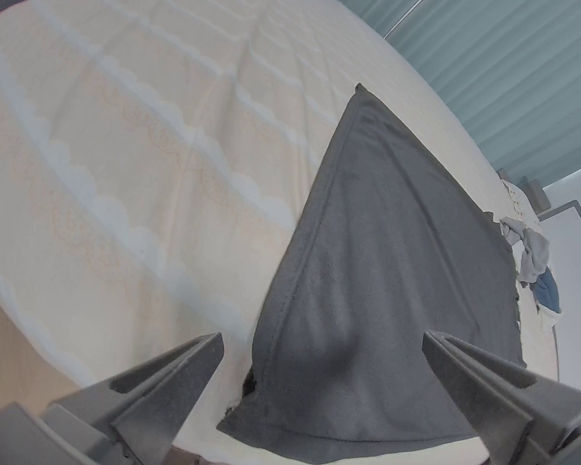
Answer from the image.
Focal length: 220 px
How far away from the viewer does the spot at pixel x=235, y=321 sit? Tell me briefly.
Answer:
Relative to the camera, the spot at pixel x=235, y=321 sits at a depth of 11.5 centimeters.
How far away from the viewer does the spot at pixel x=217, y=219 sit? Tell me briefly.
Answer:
Relative to the camera, the spot at pixel x=217, y=219 sits at a depth of 13.1 centimeters.
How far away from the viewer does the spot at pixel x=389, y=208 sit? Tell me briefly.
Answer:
Relative to the camera, the spot at pixel x=389, y=208 sits at a depth of 21.3 centimeters.
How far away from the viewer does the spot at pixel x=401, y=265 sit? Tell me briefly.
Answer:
Relative to the camera, the spot at pixel x=401, y=265 sits at a depth of 18.7 centimeters.
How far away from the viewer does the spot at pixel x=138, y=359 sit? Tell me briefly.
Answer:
Relative to the camera, the spot at pixel x=138, y=359 sits at a depth of 8.7 centimeters.
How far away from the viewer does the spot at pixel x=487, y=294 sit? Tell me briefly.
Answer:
Relative to the camera, the spot at pixel x=487, y=294 sits at a depth of 26.7 centimeters.
